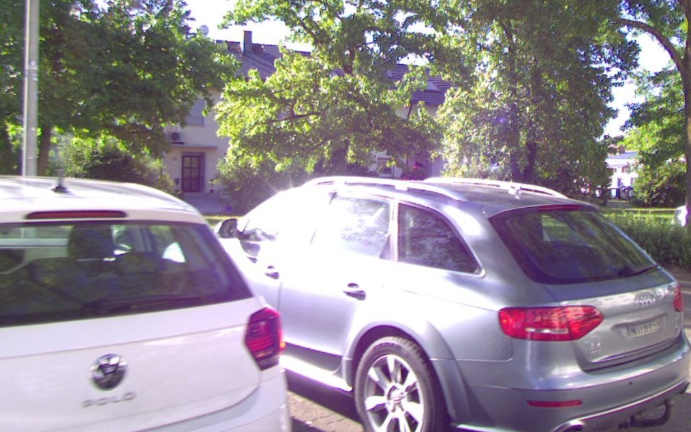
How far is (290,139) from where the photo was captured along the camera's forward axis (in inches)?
783

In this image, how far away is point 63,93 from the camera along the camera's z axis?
1497 cm

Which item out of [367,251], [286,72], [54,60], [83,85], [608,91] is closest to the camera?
[367,251]

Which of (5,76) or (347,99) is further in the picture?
(347,99)

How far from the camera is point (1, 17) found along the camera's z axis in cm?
1323

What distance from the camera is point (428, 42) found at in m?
17.3

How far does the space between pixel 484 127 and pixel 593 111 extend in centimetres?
390

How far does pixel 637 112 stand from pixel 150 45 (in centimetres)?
2574

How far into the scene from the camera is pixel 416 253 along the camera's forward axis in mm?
3888

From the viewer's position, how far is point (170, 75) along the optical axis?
16.0 meters

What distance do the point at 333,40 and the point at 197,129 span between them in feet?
69.4

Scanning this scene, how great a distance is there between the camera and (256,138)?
20.2 metres

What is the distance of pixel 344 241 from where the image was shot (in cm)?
427

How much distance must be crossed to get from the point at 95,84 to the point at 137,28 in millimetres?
1642

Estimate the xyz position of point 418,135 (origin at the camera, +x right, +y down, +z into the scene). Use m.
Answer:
(2.28, -2.41, 20.81)

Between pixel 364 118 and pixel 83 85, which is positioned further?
pixel 364 118

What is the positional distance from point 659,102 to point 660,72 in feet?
6.83

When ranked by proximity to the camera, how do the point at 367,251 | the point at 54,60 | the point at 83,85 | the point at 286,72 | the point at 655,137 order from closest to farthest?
the point at 367,251, the point at 83,85, the point at 54,60, the point at 286,72, the point at 655,137

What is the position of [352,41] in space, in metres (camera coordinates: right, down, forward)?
(0.20, -4.43, 17.63)

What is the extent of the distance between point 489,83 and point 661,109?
10624 millimetres

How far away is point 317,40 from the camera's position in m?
18.8

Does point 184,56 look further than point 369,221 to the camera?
Yes

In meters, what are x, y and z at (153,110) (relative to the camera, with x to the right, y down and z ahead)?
(-4.32, -2.31, 15.48)
